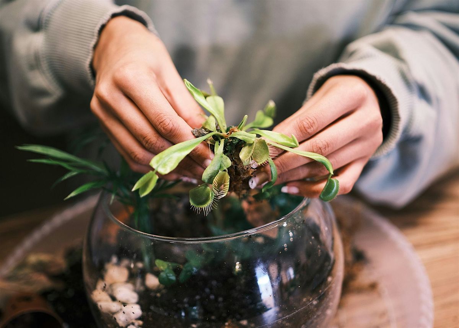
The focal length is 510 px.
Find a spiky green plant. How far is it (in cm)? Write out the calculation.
Location: (229, 153)
Opposite edges: (152, 158), (328, 160)
Apparent size = sqrt((328 - 152)^2 + (160 - 158)^2) = 176 px
Actual size: about 12.7 cm
Depth = focal length * actual size / apparent size = 510 * 12.7 / 176 = 36.8 cm
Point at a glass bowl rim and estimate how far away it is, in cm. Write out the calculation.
Location: (201, 240)
Opposite edges: (116, 224), (307, 205)
Apparent size = sqrt((307 - 116)^2 + (224 - 205)^2) = 192 px
Actual size: about 14.9 cm
Depth = focal length * actual size / apparent size = 510 * 14.9 / 192 = 39.6 cm
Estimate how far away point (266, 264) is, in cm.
39.8
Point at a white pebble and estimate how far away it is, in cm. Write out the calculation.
Location: (127, 314)
Opposite edges: (116, 321), (140, 307)
Apparent size = sqrt((140 - 116)^2 + (321 - 307)^2) = 28 px
Actual size: about 2.2 cm
Depth = focal length * actual size / apparent size = 510 * 2.2 / 28 = 40.1 cm
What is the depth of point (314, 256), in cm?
42.7
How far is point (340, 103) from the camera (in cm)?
42.6
